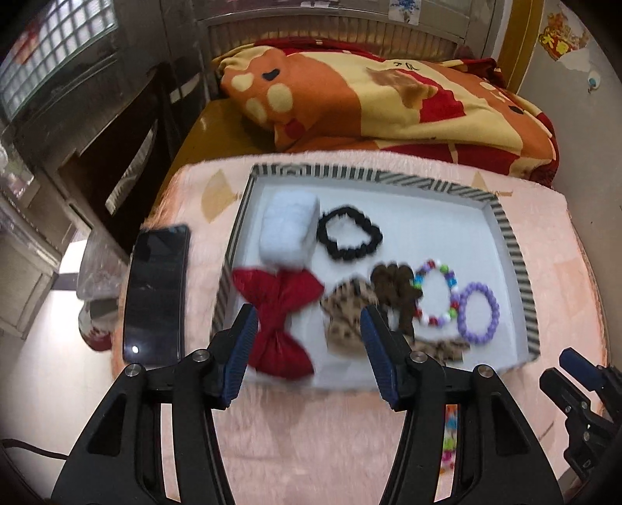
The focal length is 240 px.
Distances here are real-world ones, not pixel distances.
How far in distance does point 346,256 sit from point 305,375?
0.117m

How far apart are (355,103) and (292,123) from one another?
0.261 feet

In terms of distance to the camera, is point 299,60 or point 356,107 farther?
point 299,60

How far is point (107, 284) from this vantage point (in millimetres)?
487

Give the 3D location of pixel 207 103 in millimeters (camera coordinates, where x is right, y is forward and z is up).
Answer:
(-231, 436, 346)

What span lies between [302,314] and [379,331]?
12.2 centimetres

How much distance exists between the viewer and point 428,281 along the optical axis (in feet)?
0.743

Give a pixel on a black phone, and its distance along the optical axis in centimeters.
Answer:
(156, 295), 20.7 centimeters

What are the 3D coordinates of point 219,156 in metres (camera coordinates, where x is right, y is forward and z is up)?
(-0.137, 0.332, 0.152)

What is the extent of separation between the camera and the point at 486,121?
0.797 feet

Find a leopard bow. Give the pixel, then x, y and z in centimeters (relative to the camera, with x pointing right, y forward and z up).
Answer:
[346,315], at (2.8, 17.4, -4.5)

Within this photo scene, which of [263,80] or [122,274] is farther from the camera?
[122,274]

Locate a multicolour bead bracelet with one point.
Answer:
(437, 293)

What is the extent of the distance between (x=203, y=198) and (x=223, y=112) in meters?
0.266

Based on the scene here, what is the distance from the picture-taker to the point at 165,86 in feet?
1.290

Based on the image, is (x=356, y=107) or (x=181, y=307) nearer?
(x=181, y=307)

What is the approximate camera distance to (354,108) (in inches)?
9.45

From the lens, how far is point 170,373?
7.0 centimetres

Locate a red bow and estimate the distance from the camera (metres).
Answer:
[280, 311], 0.192 metres

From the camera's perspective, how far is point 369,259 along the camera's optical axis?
0.238m

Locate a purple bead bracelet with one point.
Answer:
(478, 315)

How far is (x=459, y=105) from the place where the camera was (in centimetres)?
25.0

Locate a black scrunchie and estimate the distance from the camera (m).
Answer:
(350, 237), 0.251 m
